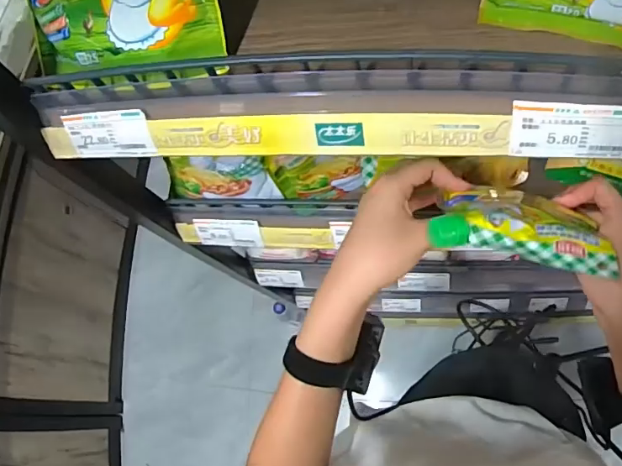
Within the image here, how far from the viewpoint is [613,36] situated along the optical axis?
269mm

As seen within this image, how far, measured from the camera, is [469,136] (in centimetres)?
30.0

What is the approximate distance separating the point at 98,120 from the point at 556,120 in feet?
1.04

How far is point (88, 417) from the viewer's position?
1381mm

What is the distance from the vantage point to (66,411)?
1282 millimetres

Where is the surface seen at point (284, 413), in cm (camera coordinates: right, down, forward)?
(-2.7, 13.9, 38.9)

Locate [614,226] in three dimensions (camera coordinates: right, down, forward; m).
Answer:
(0.232, -0.003, 0.350)

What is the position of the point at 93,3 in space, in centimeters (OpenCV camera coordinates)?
(-15.7, -14.4, 30.3)

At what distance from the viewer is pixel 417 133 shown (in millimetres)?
308

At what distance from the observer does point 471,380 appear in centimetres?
55.1

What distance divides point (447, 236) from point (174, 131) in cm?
20.0

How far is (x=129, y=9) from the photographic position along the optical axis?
0.30 meters

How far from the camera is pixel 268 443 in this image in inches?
15.47

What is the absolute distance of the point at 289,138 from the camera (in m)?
0.33
